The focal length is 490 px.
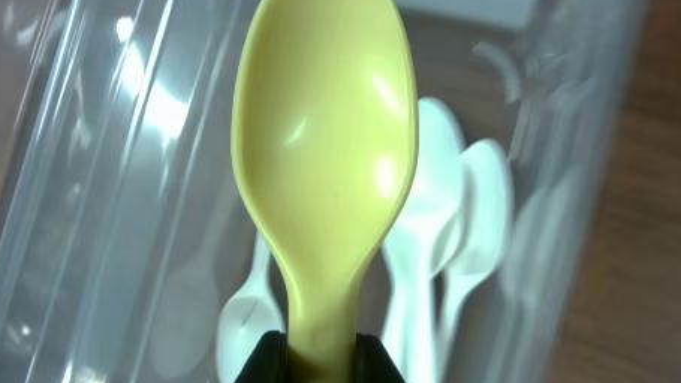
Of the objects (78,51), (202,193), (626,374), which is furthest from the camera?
(78,51)

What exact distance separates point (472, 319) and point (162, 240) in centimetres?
16.2

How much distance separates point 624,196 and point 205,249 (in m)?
0.198

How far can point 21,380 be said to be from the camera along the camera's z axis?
0.273m

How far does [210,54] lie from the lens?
0.843ft

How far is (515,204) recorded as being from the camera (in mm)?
221

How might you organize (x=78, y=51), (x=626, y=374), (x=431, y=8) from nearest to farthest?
1. (x=626, y=374)
2. (x=431, y=8)
3. (x=78, y=51)

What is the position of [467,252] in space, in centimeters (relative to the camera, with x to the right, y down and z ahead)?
(5.7, 2.7, 22.3)

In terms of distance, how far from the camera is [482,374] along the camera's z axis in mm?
221

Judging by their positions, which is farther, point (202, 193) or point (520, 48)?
point (202, 193)

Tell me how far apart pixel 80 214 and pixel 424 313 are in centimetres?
19.6

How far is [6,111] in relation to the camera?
0.285 m

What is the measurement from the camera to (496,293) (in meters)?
0.221

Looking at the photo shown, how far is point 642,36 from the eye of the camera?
0.213 meters

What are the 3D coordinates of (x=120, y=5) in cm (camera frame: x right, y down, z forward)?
(-12.7, -10.8, 27.1)

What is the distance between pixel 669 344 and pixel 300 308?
189mm

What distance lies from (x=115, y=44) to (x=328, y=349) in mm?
251

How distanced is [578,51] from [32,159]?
0.299 meters

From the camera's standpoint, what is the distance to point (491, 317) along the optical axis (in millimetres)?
221

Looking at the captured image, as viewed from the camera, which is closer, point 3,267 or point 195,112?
point 195,112

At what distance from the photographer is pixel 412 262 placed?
0.733 feet

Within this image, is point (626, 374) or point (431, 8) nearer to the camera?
point (626, 374)

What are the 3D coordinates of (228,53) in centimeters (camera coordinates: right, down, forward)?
(-6.0, -7.4, 25.4)
